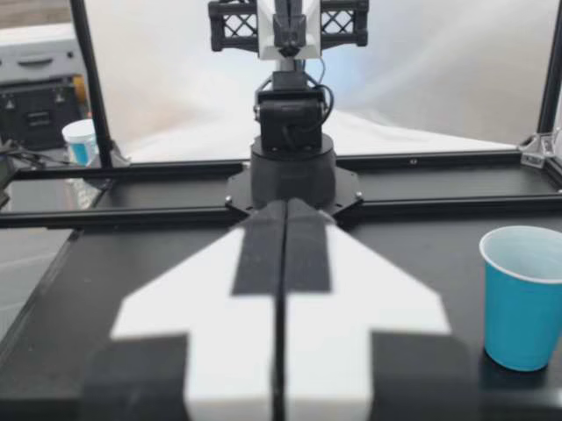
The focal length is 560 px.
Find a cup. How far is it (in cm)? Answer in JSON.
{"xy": [526, 299], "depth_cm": 49.7}
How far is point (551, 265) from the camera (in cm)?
52.6
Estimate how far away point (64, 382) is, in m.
0.538
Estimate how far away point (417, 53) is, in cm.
92.6
